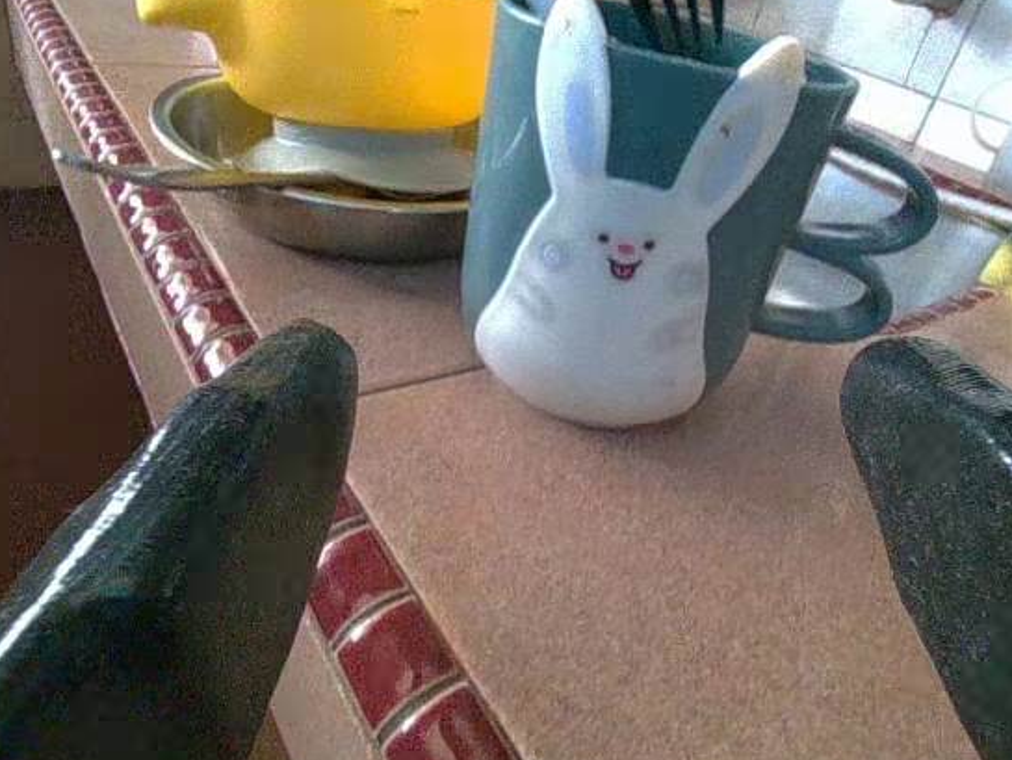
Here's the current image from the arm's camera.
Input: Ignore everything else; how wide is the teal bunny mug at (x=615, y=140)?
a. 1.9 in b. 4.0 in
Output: b
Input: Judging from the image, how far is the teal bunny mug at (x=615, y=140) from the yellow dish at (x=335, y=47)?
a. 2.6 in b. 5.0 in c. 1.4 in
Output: b
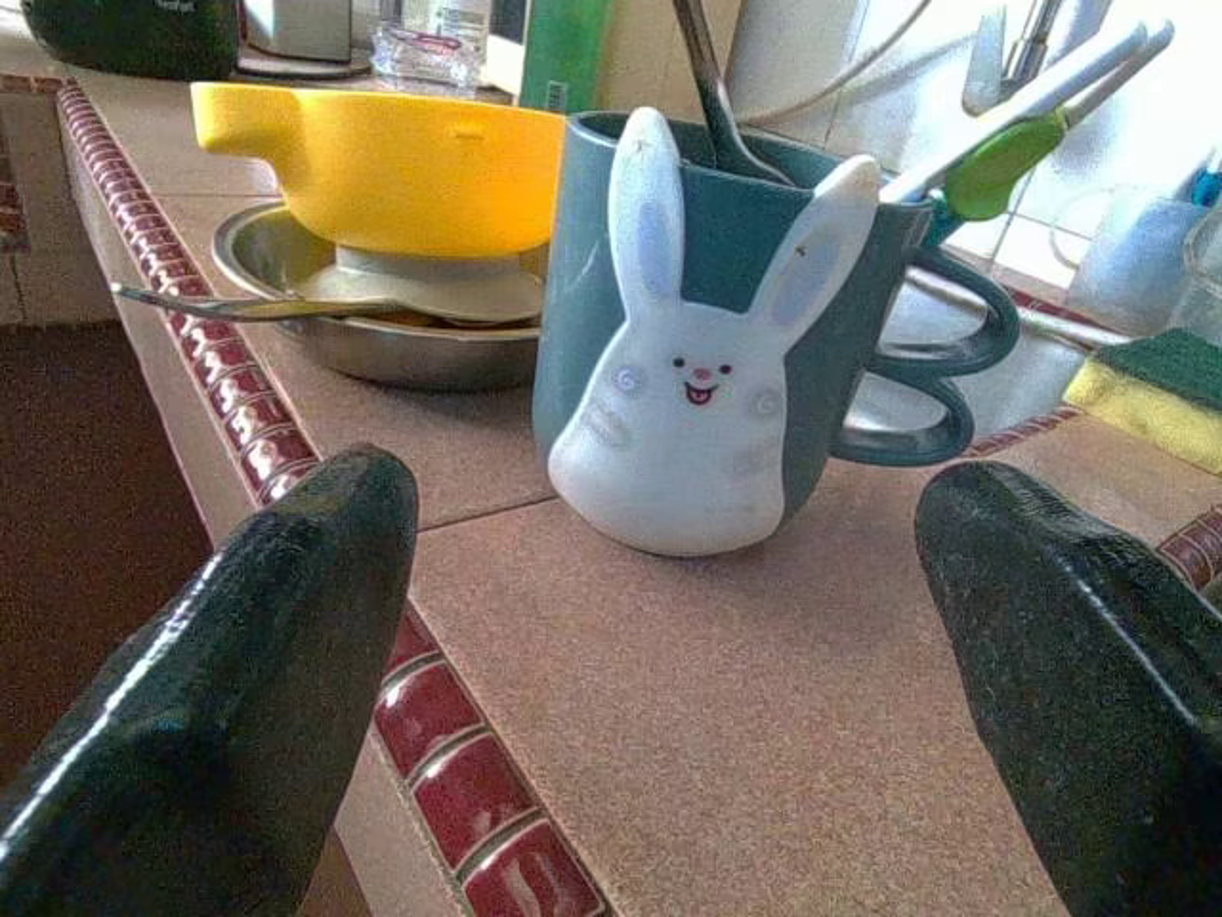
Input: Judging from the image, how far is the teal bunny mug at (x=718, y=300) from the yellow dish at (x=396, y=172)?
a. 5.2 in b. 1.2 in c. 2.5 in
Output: a
